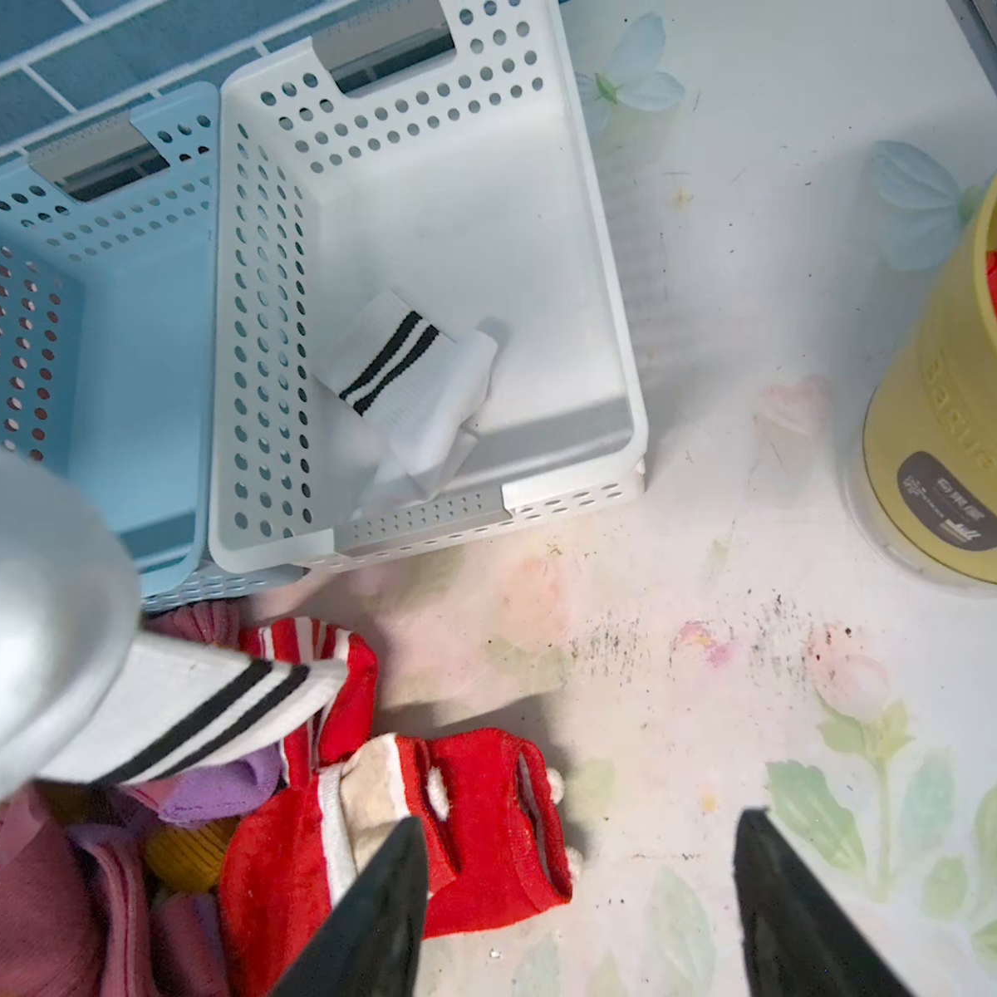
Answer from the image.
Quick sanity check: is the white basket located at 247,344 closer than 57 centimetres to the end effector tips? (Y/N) Y
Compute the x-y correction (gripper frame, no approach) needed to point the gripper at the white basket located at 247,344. 18.2 centimetres to the left, then 2.8 centimetres up
